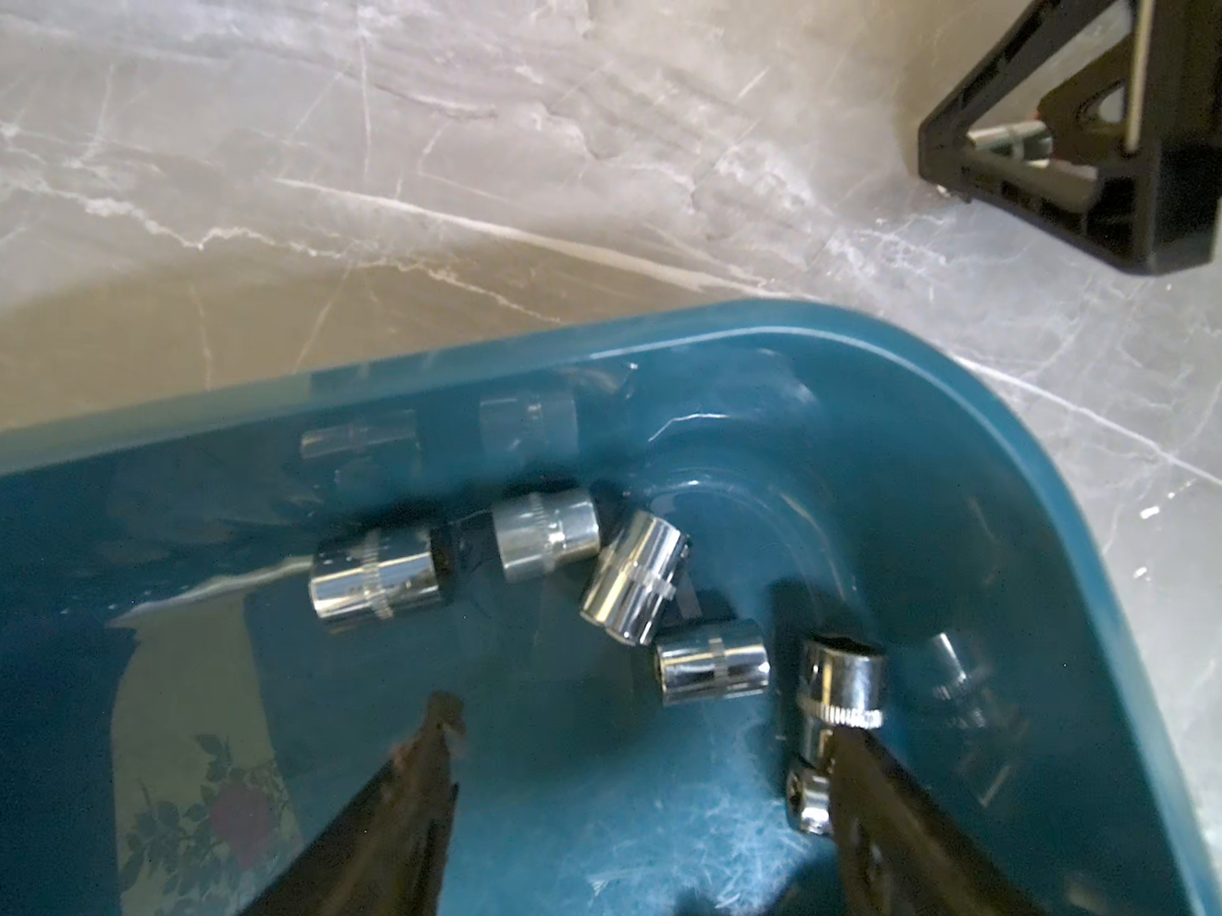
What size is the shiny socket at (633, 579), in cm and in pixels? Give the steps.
Real span ≈ 2.7 cm
Opposite edges: (608, 633), (663, 520)
Span in pixels = √((663 - 608)² + (633 - 520)²) = 126 px
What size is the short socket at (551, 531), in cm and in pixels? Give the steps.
Real span ≈ 2.3 cm
Opposite edges: (497, 545), (597, 520)
Span in pixels = √((597 - 497)² + (545 - 520)²) = 103 px
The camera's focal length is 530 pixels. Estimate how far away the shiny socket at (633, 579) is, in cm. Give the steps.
Distance = focal length × real span / span in pixels = 530 × 2.7 / 126 = 11.4 cm
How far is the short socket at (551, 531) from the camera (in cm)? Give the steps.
Distance = focal length × real span / span in pixels = 530 × 2.3 / 103 = 11.8 cm
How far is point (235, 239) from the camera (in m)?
0.137
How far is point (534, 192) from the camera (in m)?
0.146
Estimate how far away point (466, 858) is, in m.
0.118
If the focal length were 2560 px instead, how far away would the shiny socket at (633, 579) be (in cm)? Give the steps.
Distance = focal length × real span / span in pixels = 2560 × 2.7 / 126 = 54.9 cm
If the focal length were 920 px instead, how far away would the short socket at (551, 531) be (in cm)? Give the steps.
Distance = focal length × real span / span in pixels = 920 × 2.3 / 103 = 20.5 cm
